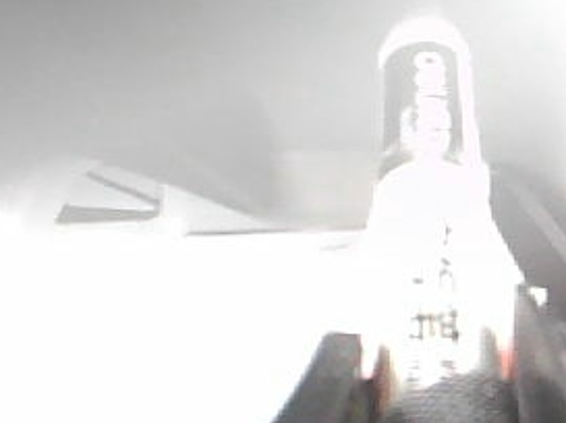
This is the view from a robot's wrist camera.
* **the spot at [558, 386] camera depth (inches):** 3.6
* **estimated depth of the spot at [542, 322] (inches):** 4.3
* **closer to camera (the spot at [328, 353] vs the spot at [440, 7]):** spot at [328, 353]
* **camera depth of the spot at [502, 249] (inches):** 4.7
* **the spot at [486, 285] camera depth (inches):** 4.5
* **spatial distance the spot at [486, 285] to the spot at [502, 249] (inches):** 0.3
